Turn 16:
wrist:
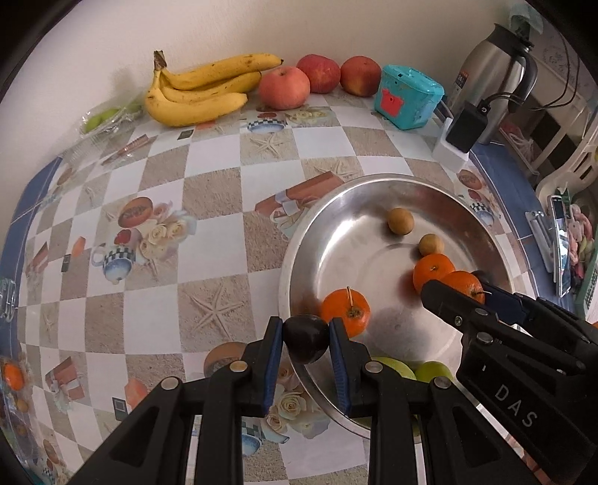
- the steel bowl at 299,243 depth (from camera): 16.7 cm
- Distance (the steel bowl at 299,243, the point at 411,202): 12.9 cm
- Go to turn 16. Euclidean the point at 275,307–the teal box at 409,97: 31.0 cm
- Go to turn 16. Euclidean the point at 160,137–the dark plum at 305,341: 33.9 cm
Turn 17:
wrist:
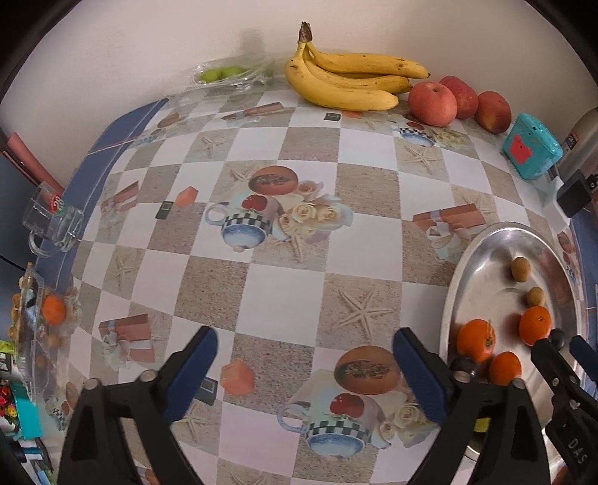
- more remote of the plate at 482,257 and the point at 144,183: The point at 144,183
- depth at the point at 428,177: 21.6 cm
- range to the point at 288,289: 18.9 cm
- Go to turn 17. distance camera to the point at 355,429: 14.2 cm
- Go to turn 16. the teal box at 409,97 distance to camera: 22.5 cm
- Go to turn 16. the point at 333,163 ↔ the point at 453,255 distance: 16.5 cm
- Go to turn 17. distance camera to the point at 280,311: 18.2 cm
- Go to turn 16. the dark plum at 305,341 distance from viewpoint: 10.9 cm
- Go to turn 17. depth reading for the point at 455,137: 23.9 cm
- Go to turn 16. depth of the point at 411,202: 20.8 cm
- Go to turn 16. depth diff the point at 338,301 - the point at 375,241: -4.9 cm
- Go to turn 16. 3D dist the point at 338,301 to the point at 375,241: 8.0 cm
